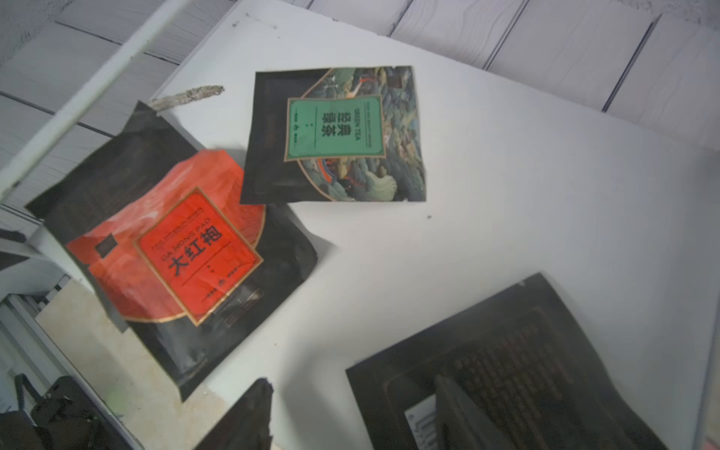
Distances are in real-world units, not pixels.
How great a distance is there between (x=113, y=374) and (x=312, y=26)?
59.0 centimetres

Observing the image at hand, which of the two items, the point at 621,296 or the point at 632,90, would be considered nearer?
the point at 621,296

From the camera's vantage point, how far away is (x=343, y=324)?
0.107 metres

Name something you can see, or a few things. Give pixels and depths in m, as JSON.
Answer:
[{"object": "black sachet", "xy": [526, 350], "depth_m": 0.098}]

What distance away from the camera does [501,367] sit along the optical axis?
97 millimetres

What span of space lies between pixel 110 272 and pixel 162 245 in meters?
0.027

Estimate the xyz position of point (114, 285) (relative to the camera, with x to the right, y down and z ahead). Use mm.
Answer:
(-112, 20, 117)

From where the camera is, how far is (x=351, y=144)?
127 millimetres

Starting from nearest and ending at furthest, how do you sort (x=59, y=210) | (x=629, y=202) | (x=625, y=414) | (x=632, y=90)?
(x=625, y=414), (x=629, y=202), (x=59, y=210), (x=632, y=90)

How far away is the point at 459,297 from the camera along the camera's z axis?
0.348ft

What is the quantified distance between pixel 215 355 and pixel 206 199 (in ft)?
0.224

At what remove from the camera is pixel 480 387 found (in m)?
0.096

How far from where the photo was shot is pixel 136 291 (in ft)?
0.377

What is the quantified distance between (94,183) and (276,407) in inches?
5.70

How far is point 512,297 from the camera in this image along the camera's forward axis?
0.104 metres

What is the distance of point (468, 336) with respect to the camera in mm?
101

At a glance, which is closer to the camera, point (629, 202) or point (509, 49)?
point (629, 202)

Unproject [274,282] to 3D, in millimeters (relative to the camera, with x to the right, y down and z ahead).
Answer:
(-36, 18, 113)
